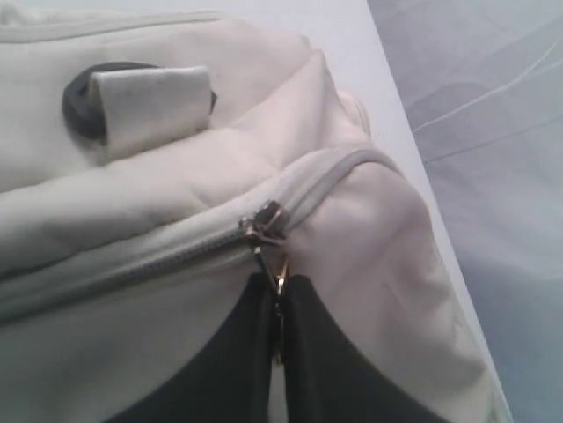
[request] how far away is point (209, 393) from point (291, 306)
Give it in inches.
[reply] Roughly 1.4 in.
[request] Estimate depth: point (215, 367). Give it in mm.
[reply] Roughly 73 mm.
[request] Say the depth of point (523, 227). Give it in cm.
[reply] Roughly 50.0 cm.
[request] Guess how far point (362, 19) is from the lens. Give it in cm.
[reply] Roughly 51.0 cm.
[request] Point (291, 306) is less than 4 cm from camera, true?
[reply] Nope.
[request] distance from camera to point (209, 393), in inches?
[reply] Roughly 2.6 in.
